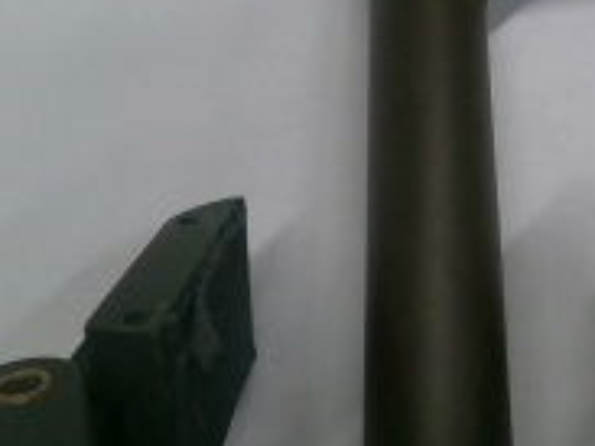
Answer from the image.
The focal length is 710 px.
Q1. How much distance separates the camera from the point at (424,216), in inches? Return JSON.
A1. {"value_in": 3.8}

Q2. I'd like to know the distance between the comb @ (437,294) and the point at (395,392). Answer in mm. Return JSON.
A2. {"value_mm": 14}

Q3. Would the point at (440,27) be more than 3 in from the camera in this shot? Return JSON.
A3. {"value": true}

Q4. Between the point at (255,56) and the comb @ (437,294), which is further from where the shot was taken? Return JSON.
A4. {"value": "point at (255,56)"}

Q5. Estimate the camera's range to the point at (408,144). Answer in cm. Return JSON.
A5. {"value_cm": 10.1}

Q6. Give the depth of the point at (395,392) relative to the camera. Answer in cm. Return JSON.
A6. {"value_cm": 8.7}

